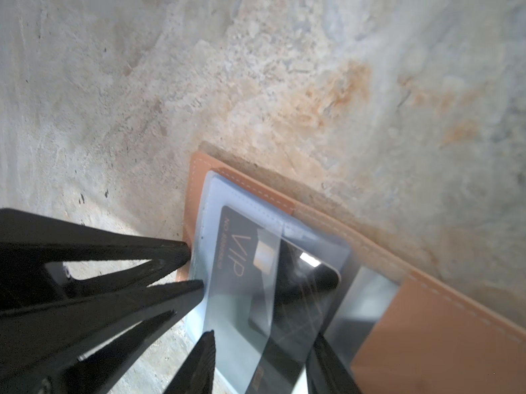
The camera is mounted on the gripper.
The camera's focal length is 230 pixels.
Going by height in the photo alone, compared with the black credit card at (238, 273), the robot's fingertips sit lower.
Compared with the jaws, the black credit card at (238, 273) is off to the left.
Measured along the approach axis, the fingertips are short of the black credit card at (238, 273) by 2.8 cm.
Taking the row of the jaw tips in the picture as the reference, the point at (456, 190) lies above it.
